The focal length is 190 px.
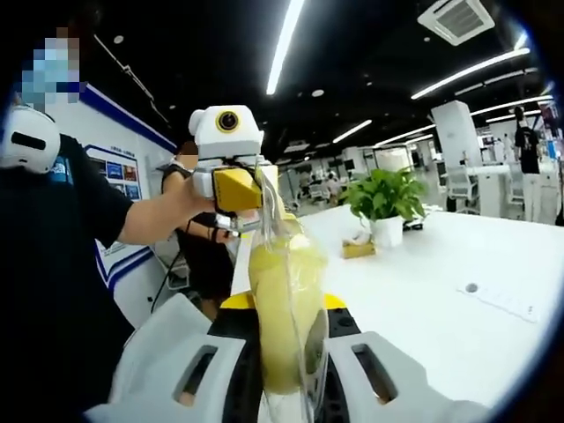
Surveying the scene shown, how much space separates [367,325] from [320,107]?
4149 millimetres

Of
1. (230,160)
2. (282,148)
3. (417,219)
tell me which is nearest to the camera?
(230,160)

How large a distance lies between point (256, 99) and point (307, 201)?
339.6 cm

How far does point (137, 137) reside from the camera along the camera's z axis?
182.5 centimetres

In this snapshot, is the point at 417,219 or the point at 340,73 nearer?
the point at 417,219

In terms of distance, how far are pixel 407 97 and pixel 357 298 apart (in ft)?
15.40

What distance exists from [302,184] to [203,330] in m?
5.40

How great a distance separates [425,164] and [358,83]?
306.2cm

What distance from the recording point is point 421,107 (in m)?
3.55

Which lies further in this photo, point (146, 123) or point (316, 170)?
point (316, 170)

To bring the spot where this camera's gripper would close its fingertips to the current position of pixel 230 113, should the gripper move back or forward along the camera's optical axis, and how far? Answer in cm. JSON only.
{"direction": "forward", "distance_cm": 5.6}

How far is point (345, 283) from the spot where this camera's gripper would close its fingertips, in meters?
0.47

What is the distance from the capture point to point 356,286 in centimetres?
48.4

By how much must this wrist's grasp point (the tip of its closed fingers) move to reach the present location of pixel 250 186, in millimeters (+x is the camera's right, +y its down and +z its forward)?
(-29, -67, -25)

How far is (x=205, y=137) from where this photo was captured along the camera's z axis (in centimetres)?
17.9

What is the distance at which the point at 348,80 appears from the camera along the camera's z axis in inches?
103.21

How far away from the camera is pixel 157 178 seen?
2.32 m

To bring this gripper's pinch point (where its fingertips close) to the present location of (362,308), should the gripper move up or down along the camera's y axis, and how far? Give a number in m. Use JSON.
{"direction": "down", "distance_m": 0.192}

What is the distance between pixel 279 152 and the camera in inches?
215.86

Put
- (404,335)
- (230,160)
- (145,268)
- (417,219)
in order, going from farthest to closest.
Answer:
1. (145,268)
2. (417,219)
3. (404,335)
4. (230,160)

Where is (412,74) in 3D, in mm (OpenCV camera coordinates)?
(2408, -2486, 2136)

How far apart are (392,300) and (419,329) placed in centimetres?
12.5

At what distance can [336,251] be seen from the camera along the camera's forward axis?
790 millimetres

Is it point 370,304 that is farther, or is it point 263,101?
point 263,101

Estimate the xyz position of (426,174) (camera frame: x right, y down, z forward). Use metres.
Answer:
(3.931, -0.939, 3.970)

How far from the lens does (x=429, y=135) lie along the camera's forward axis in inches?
154.35

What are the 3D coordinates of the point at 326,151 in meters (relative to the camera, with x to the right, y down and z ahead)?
(1.322, -1.745, 5.424)
